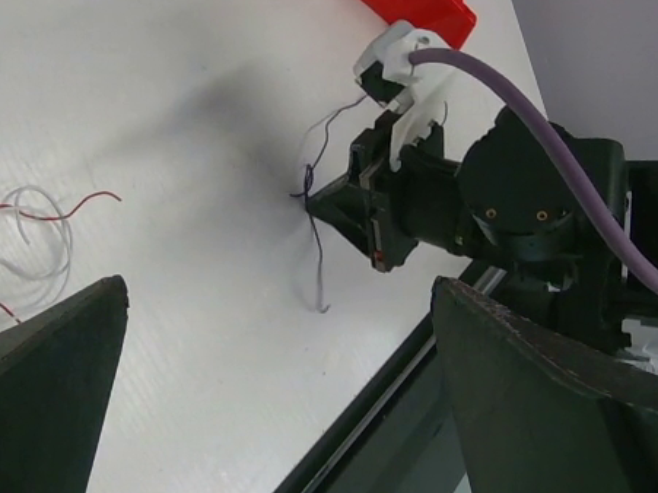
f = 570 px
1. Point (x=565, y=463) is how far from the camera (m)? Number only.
0.083
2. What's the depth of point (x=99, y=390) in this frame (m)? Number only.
0.126
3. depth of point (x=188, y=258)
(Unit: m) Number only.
0.390
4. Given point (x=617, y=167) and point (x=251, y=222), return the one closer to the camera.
point (x=617, y=167)
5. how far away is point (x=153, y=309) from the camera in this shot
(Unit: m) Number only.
0.370
